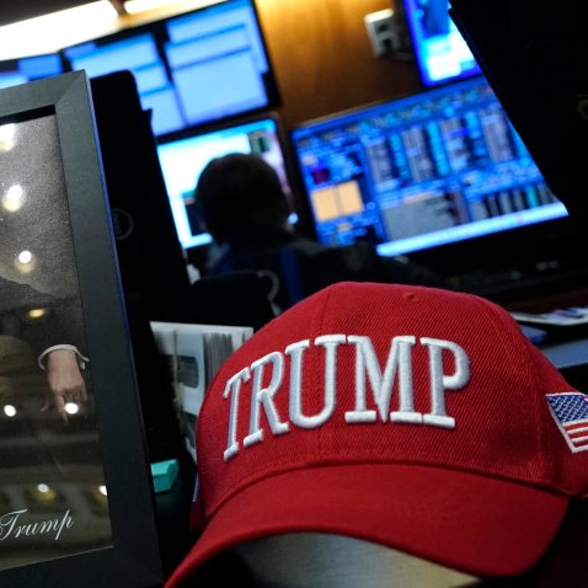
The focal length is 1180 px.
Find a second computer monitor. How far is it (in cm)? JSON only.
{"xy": [420, 171], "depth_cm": 210.7}
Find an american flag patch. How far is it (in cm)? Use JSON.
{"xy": [583, 422], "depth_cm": 62.2}
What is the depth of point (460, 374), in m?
0.61
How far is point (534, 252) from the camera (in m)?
2.08
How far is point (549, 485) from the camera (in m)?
0.58
